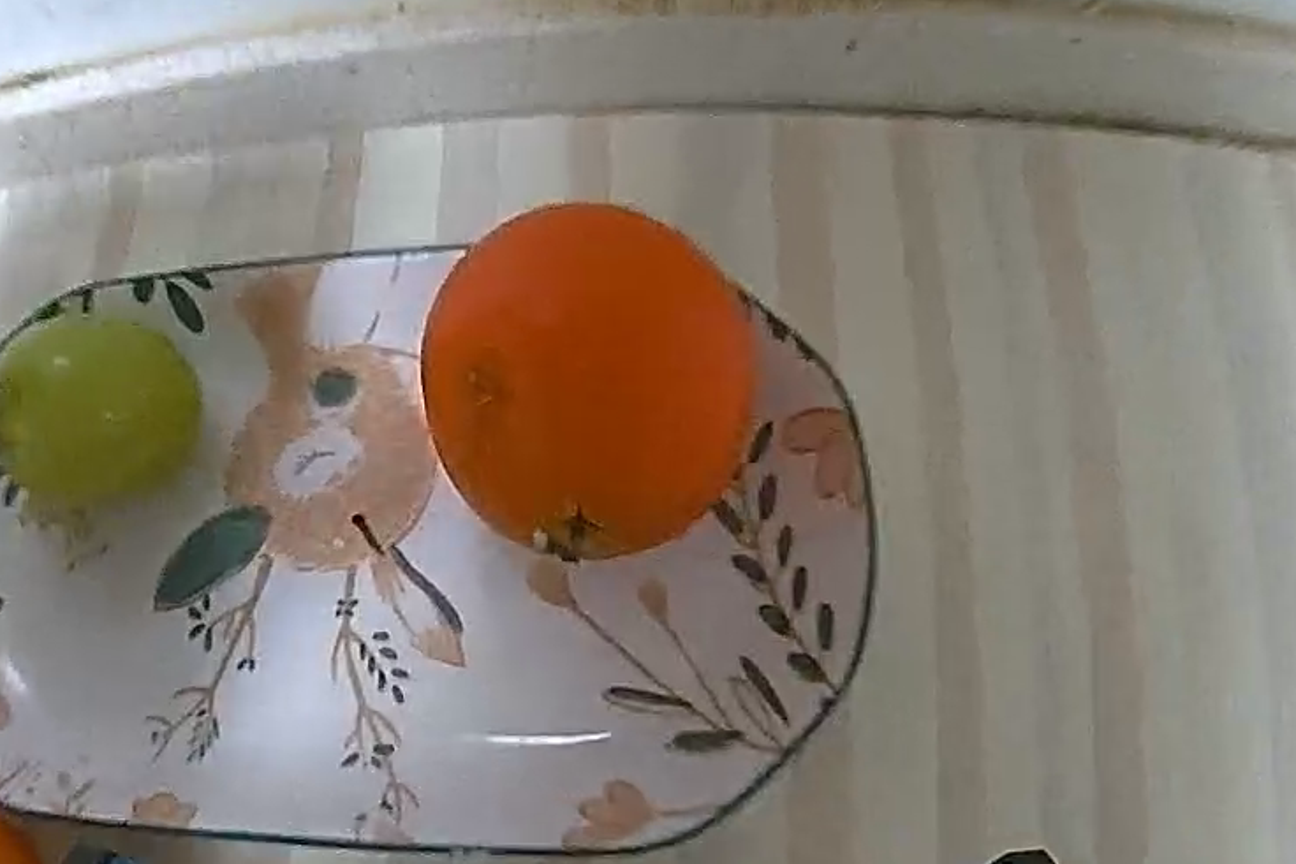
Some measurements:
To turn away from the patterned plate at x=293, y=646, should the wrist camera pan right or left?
Right

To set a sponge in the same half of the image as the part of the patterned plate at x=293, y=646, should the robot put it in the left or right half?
Left

